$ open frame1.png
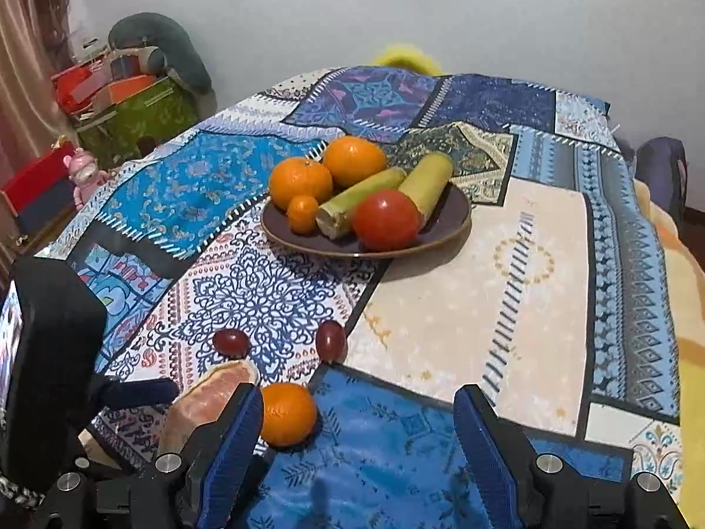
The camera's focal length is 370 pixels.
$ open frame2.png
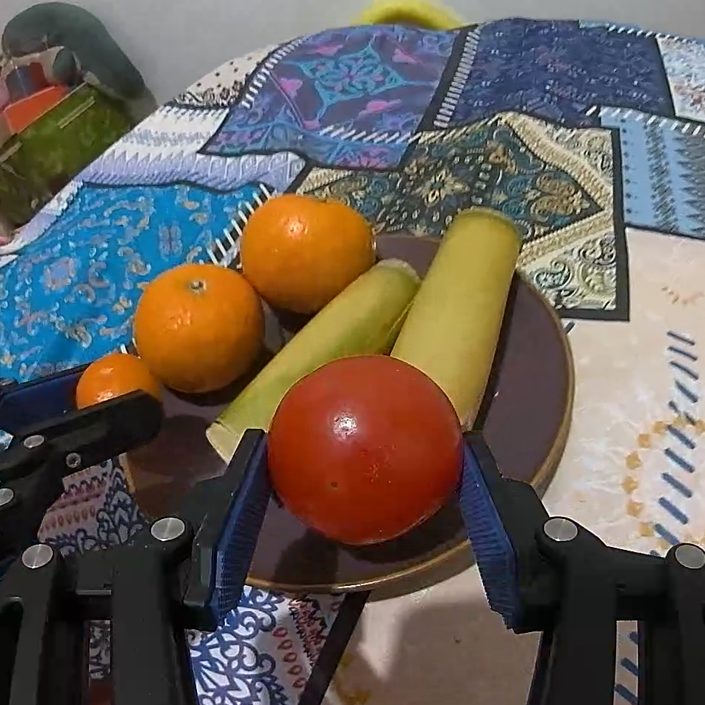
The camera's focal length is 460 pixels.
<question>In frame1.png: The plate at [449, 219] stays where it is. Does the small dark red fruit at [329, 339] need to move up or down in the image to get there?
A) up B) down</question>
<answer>A) up</answer>
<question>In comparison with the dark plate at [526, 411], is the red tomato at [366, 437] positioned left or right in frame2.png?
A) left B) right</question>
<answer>A) left</answer>
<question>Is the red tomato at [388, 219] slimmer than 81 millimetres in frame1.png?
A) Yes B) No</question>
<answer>A) Yes</answer>
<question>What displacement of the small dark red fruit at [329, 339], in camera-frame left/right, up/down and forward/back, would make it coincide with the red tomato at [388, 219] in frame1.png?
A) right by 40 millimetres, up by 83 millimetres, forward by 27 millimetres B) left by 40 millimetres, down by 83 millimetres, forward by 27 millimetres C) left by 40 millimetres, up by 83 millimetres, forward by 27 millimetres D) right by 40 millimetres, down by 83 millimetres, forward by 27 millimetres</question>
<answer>A) right by 40 millimetres, up by 83 millimetres, forward by 27 millimetres</answer>
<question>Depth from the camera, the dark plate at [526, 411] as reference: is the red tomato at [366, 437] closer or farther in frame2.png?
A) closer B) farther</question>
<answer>A) closer</answer>
